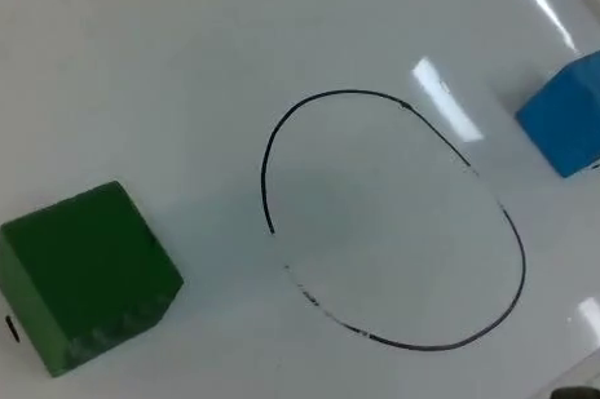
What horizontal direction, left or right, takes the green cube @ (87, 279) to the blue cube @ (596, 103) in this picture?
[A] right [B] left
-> A
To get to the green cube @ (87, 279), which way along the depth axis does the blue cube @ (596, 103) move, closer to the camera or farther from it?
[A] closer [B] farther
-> A
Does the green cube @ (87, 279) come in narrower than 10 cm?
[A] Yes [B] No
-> A
